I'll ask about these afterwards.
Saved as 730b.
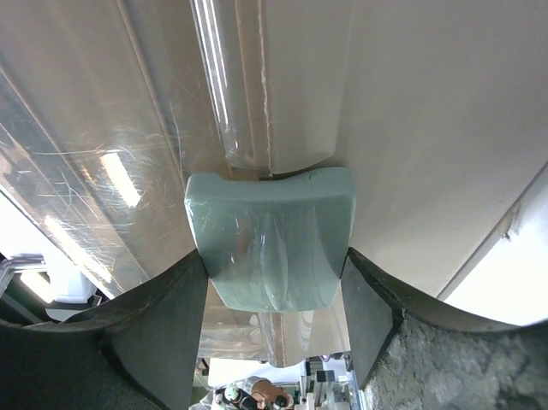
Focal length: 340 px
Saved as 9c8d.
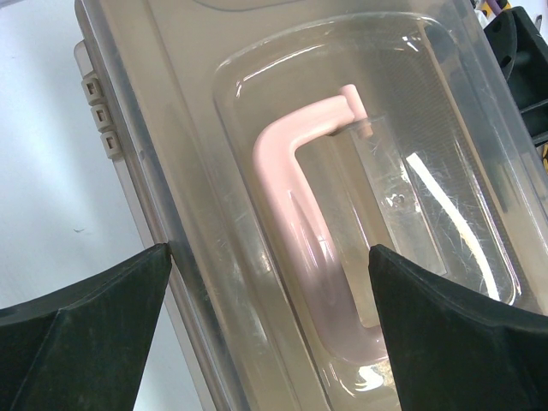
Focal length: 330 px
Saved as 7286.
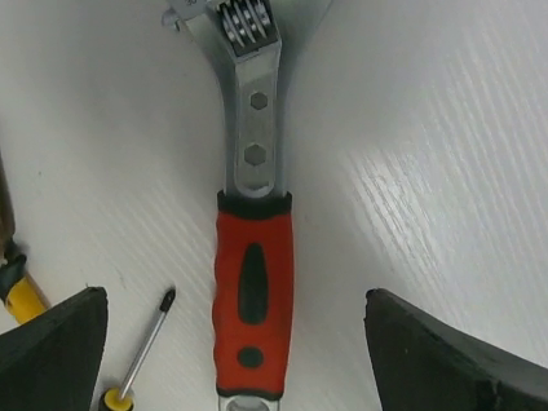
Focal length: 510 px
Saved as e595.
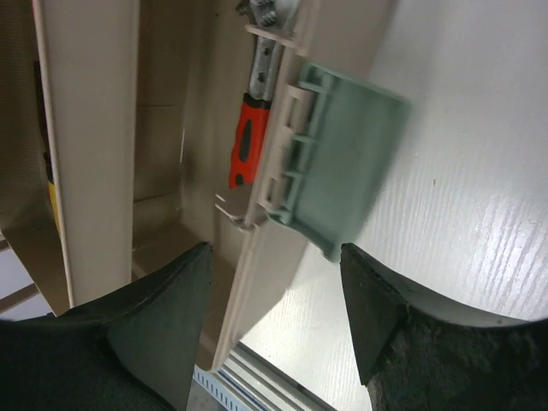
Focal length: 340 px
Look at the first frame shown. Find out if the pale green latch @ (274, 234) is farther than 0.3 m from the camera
no
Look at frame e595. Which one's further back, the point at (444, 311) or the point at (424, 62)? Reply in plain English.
The point at (424, 62) is further.
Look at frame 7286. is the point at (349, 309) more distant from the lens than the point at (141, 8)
yes
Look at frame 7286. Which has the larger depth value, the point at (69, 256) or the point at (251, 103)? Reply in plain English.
It would be the point at (69, 256).
